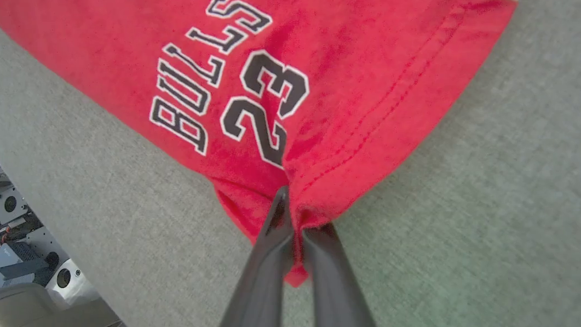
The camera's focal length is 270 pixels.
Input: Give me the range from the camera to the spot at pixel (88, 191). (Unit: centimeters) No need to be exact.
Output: 15 cm
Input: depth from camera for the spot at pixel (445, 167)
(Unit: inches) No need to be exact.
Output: 4 in
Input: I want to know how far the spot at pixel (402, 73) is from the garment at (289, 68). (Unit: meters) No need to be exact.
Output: 0.05 m
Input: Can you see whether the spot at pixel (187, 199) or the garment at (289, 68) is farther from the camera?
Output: the spot at pixel (187, 199)
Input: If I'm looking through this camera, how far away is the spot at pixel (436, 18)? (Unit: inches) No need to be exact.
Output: 4 in
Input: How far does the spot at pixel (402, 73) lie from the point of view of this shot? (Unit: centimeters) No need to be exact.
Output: 11 cm
